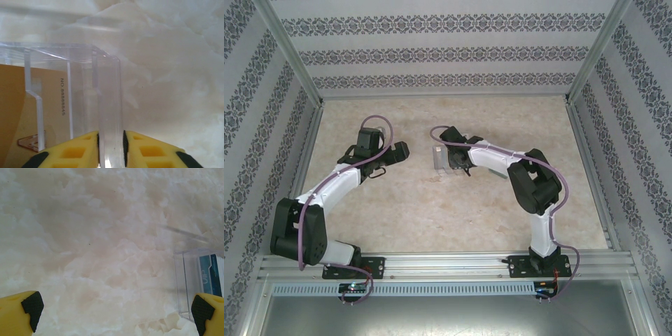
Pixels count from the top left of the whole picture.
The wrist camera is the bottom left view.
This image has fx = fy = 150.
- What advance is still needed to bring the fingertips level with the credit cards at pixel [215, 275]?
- roughly 0.098 m
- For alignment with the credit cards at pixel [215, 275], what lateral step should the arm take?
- 0.134 m right
